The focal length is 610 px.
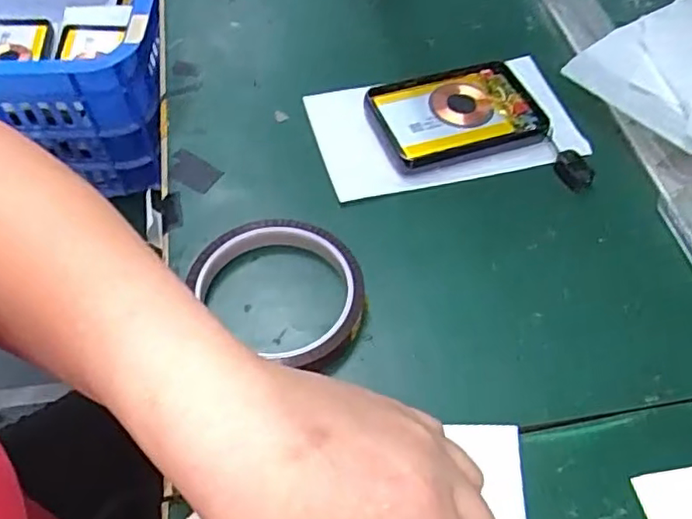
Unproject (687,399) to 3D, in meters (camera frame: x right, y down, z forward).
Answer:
(0.167, 0.068, 0.299)

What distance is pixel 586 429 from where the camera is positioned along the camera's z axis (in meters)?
0.292

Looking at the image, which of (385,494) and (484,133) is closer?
(385,494)

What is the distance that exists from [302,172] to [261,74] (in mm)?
97

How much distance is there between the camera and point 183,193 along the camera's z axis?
14.85 inches

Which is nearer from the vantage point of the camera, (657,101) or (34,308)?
(34,308)

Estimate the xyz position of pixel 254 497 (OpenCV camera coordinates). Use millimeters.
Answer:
(-28, 74, 190)

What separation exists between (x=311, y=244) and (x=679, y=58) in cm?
26.8

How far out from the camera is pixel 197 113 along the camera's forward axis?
1.363 feet

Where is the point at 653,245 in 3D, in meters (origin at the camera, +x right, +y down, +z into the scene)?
(0.178, -0.008, 0.355)

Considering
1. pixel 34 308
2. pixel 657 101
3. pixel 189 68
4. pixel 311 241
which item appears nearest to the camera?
pixel 34 308

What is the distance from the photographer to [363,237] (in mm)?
359

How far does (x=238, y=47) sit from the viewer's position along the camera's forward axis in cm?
45.8

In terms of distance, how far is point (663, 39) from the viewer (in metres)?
0.407

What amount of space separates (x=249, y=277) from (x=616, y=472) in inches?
8.18

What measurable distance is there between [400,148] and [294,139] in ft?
0.238

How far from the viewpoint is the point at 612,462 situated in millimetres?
282

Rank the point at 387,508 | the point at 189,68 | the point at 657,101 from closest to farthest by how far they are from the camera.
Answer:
the point at 387,508 < the point at 657,101 < the point at 189,68

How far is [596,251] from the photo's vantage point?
0.355 meters

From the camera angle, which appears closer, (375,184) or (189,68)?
(375,184)

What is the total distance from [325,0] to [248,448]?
0.396 metres

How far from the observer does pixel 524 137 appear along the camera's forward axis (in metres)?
0.397

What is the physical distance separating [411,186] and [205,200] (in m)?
0.127
